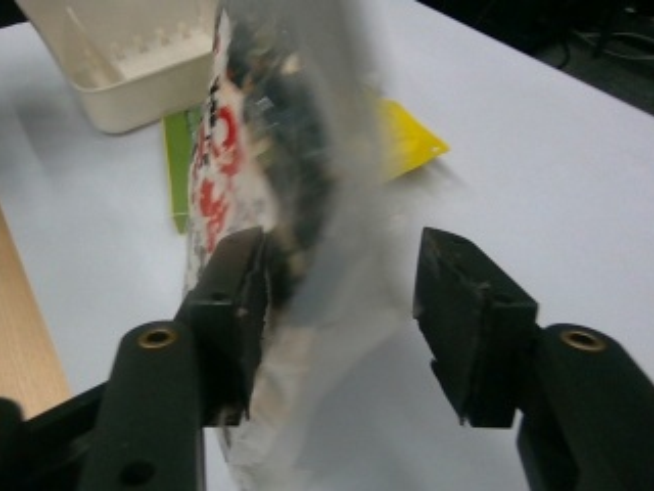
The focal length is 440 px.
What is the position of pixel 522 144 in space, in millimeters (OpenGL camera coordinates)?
(161, 84, -378)

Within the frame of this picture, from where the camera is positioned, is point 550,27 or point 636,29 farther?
point 636,29

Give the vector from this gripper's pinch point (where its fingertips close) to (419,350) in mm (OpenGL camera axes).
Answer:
(52, -52, -146)

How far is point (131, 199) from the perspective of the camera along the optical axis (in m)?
0.326

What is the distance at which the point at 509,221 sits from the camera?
32.3cm

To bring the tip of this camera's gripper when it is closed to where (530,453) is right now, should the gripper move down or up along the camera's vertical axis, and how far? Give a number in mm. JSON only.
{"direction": "down", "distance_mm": 23}

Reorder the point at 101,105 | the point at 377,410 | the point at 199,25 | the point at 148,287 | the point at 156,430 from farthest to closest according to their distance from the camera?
the point at 199,25, the point at 101,105, the point at 148,287, the point at 377,410, the point at 156,430

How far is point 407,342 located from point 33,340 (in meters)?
0.236

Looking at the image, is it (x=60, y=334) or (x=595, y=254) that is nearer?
(x=60, y=334)

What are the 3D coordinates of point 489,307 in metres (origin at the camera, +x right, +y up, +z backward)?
(0.026, -0.010, -0.073)

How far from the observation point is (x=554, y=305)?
28.1 centimetres

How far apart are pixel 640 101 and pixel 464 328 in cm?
181.7

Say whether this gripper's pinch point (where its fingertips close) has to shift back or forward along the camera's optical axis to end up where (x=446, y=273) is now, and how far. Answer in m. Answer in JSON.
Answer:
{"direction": "back", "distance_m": 0.026}

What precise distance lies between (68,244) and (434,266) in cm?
28.9

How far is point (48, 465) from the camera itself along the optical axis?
58mm

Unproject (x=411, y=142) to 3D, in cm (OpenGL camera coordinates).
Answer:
(6.4, 7.9, -34.5)

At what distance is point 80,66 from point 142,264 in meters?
0.253

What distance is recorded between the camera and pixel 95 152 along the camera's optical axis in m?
0.358

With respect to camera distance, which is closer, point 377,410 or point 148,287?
point 377,410

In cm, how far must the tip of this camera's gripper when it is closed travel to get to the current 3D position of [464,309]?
4.1

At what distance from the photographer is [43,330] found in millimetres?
276

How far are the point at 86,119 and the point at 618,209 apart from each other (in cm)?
43.9

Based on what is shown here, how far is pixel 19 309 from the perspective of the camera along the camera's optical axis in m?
0.283

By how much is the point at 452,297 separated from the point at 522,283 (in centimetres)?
23.1

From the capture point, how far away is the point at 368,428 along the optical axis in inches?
9.08

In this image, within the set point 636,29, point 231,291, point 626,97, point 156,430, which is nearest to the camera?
point 156,430

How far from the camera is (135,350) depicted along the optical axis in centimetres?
6.6
